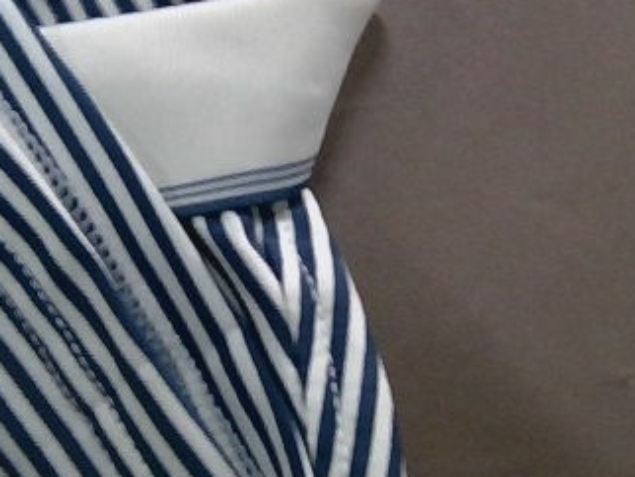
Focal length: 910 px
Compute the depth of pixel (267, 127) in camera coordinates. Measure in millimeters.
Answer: 170 mm
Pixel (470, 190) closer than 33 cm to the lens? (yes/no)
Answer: yes
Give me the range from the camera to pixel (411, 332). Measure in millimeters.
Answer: 174 mm
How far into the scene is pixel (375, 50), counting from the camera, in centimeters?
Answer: 18.3 cm
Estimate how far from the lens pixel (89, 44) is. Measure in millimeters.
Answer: 172 mm
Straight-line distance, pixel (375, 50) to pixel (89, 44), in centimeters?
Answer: 5.5 cm
